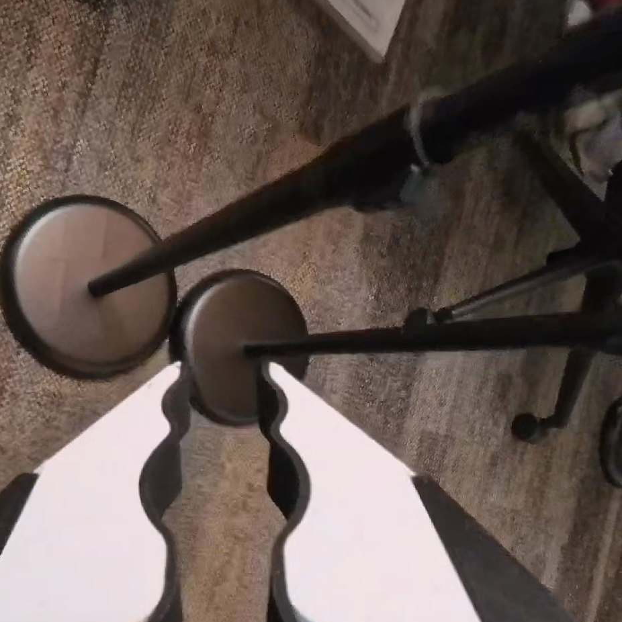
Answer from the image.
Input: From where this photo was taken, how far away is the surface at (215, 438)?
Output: I'd estimate 82.8 cm.
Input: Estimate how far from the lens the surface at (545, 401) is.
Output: 131.5 cm or so.
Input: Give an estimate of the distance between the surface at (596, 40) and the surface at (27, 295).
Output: I get 64.2 cm.
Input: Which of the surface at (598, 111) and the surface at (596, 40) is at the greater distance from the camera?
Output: That would be the surface at (598, 111).
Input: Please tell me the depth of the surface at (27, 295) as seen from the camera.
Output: Approximately 65.8 cm.
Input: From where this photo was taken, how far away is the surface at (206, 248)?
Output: The depth is 43.3 cm.
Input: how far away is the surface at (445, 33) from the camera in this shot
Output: Maybe 118.3 cm.
